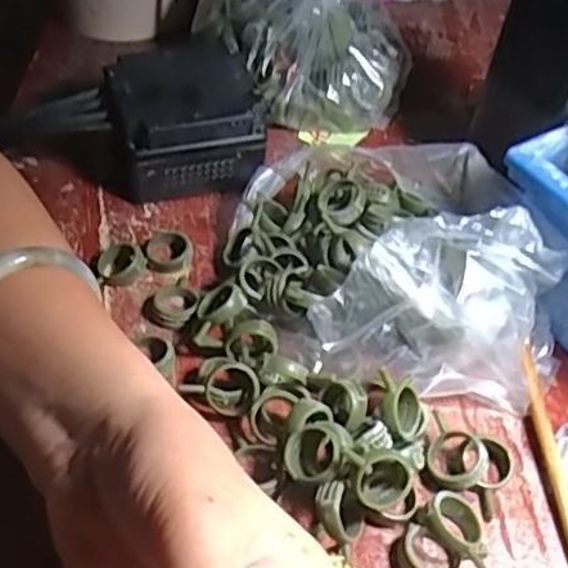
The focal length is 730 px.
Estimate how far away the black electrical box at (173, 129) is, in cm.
41.2
